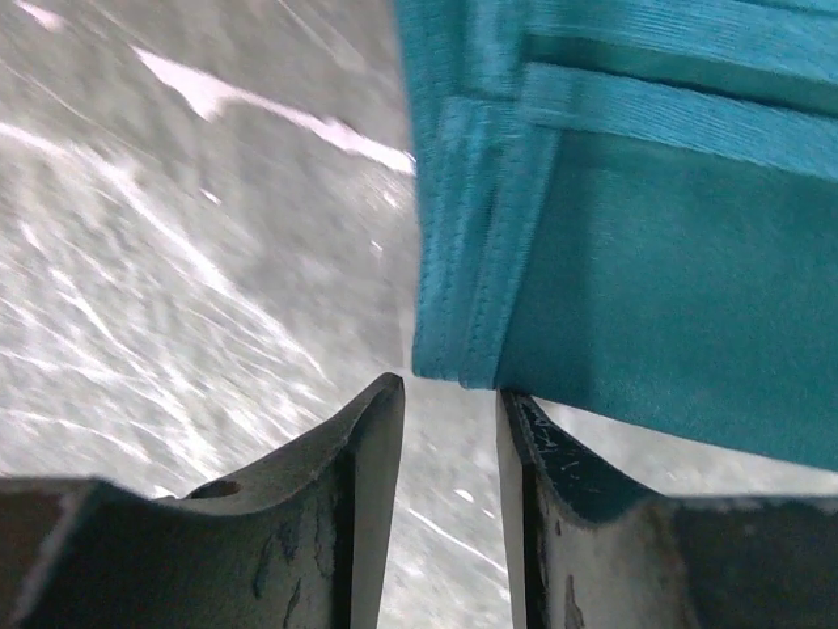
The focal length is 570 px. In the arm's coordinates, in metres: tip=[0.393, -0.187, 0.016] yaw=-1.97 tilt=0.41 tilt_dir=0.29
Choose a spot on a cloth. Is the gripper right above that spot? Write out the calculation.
Cloth: pixel (724, 171)
Where the gripper would land: (448, 383)
Gap right in the image: about 0.053 m
Gap up in the image: about 0.065 m
Image right, in the arm's axes = (cos(yaw), sin(yaw)) = (cos(-1.97), sin(-1.97)) = (-0.389, -0.921)
Image up, in the arm's axes = (-sin(yaw), cos(yaw)) = (0.921, -0.389)
Move = gap right * image right + gap up * image up = 0.053 * (-0.389, -0.921) + 0.065 * (0.921, -0.389) = (0.039, -0.074) m
Goal = tip + move = (0.393, -0.187) + (0.039, -0.074) = (0.432, -0.261) m
Distance to move = sqrt(0.039^2 + (-0.074)^2) = 0.084 m
Lined up (within 0.02 m)? 0.084 >= 0.02, so no
